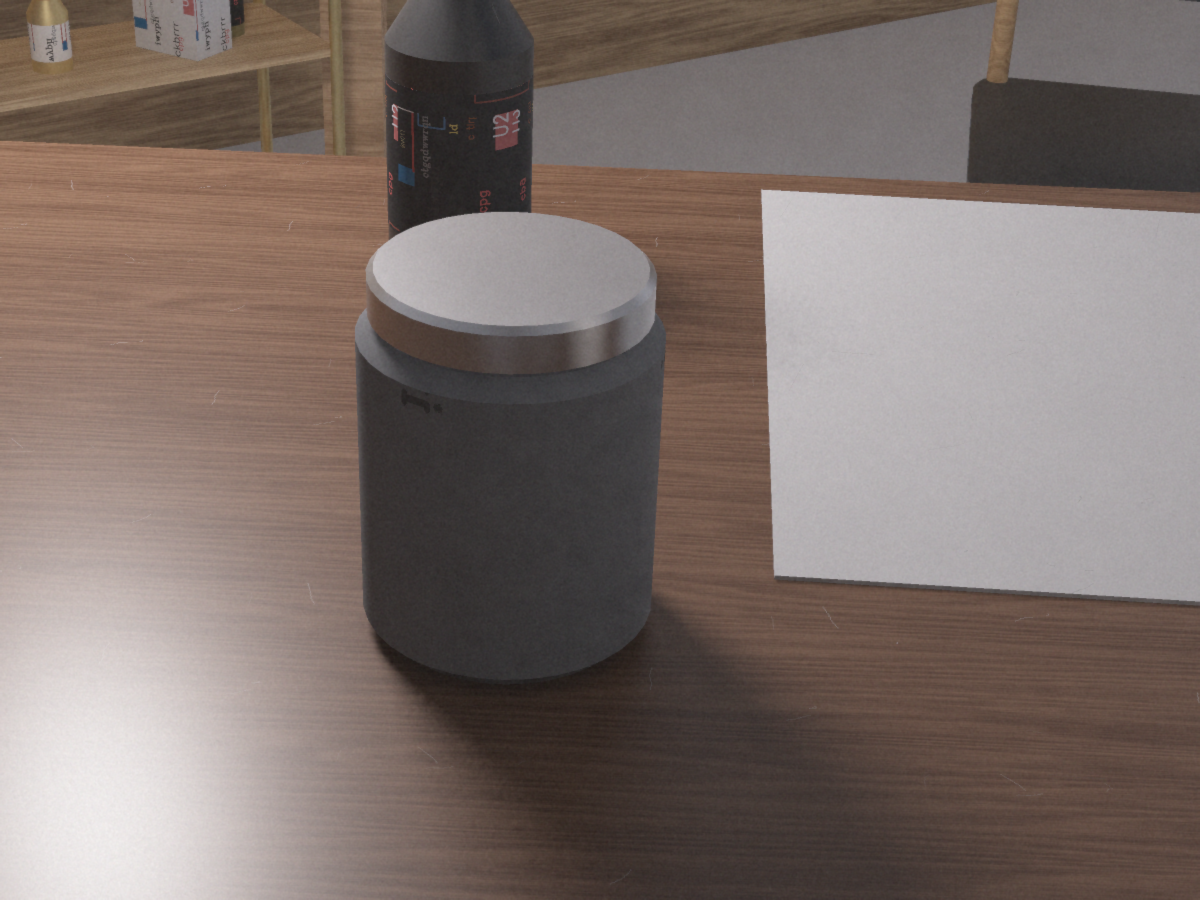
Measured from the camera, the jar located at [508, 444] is 51.0 cm away.
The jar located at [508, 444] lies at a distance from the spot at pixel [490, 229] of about 7.6 cm.
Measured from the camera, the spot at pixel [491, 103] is 76.2 cm away.
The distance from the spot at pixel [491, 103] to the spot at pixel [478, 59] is 1.9 cm.
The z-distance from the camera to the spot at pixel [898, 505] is 64.8 cm.
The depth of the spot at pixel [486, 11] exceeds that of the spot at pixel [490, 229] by 20.1 cm.
